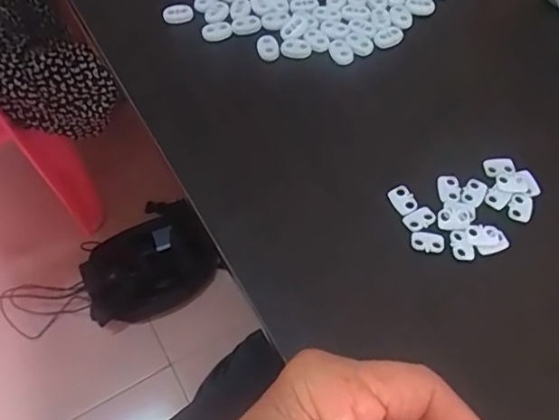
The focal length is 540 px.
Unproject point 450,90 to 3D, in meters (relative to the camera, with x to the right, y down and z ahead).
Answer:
(0.120, -0.084, 0.378)

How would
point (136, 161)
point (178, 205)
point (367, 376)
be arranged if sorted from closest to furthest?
point (367, 376) < point (136, 161) < point (178, 205)

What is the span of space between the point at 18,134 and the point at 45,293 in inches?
13.10

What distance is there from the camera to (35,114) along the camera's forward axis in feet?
2.99

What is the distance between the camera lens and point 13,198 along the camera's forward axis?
1.05 meters

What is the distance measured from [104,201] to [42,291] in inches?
8.59

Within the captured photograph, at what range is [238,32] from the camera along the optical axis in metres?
0.41

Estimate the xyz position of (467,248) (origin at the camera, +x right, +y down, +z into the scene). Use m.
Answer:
(0.108, 0.022, 0.311)

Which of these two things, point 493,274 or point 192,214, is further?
point 192,214

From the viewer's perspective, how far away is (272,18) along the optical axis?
0.41m

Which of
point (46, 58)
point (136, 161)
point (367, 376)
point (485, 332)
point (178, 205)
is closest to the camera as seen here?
point (367, 376)

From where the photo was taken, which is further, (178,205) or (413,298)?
(178,205)

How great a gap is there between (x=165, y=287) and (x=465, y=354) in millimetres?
841

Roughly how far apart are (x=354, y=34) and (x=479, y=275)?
20.0 centimetres

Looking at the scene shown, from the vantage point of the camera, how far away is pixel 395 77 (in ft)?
1.27

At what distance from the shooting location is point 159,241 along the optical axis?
111.1 cm

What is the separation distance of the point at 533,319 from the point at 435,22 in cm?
23.4

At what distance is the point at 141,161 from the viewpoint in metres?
1.08

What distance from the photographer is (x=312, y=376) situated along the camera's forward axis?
192 millimetres

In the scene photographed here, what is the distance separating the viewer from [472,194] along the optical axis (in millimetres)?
331

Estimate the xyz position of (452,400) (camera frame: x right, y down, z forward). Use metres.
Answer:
(0.064, 0.070, 0.198)
